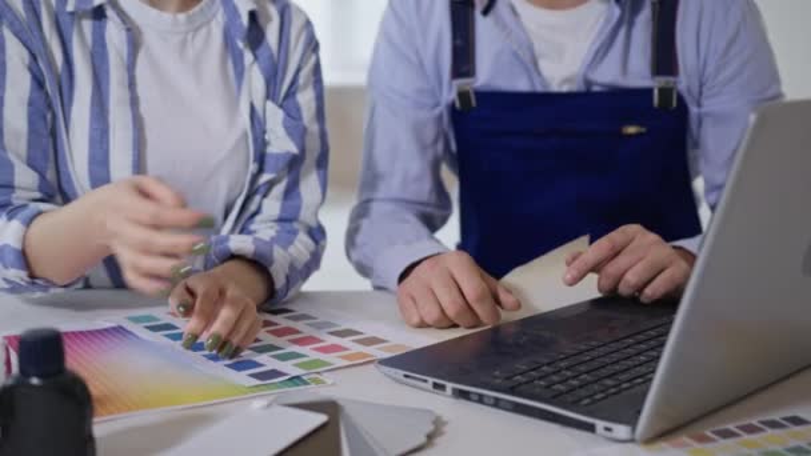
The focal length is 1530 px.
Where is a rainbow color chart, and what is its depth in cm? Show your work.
Pixel: (147, 375)
Edges: (11, 348), (326, 383)
Size in pixels = √((326 − 11)² + (383 − 348)²) = 317 px
True size ≈ 25.1 cm
Depth = focal length × true size ÷ size in pixels = 1530 × 25.1 ÷ 317 = 121.1 cm
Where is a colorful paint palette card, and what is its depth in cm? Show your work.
Pixel: (283, 343)
Edges: (115, 322), (422, 343)
Size in pixels = √((422 − 115)² + (343 − 322)²) = 308 px
True size ≈ 26.5 cm
Depth = focal length × true size ÷ size in pixels = 1530 × 26.5 ÷ 308 = 131.6 cm
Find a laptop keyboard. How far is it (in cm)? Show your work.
Pixel: (587, 370)
Edges: (495, 388), (660, 352)
Size in pixels = √((660 − 495)² + (388 − 352)²) = 169 px
True size ≈ 13.2 cm
Depth = focal length × true size ÷ size in pixels = 1530 × 13.2 ÷ 169 = 119.5 cm
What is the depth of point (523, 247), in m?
1.728
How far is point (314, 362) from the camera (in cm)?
125.7
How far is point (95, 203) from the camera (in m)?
1.265
